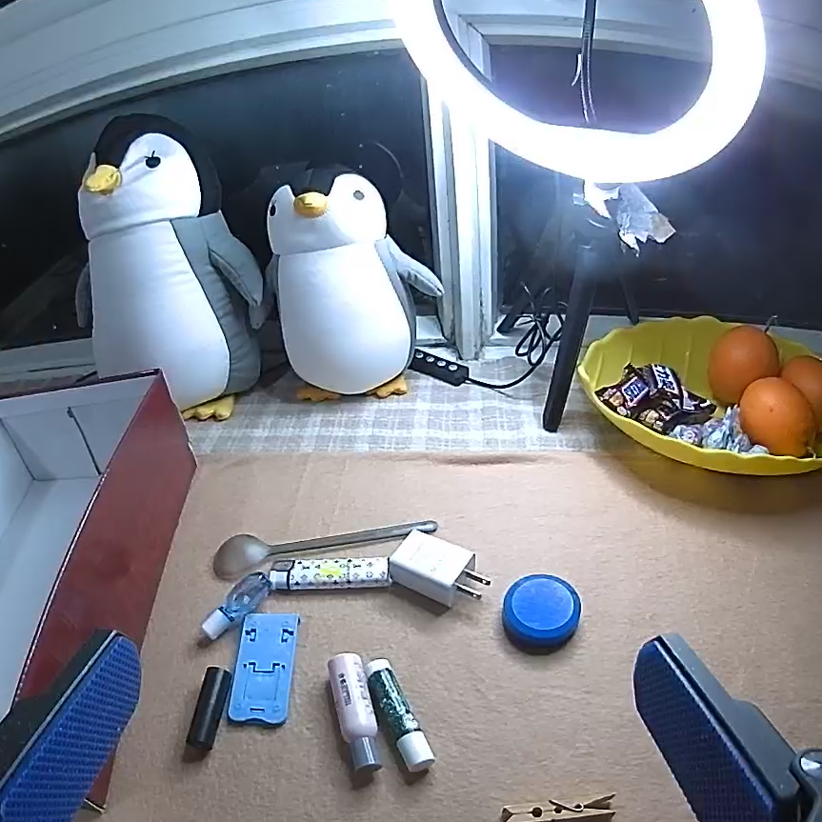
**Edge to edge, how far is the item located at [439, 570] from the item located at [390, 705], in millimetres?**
59

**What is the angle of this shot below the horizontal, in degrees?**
36

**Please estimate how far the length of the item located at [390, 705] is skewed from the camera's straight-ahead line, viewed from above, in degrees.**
21

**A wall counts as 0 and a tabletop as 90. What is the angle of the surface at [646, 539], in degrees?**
90

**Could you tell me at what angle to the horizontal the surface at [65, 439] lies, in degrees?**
89

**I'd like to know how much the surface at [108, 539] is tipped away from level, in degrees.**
89

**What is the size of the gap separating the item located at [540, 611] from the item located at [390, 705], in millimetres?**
76

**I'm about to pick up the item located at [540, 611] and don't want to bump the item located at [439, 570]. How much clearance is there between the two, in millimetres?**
17

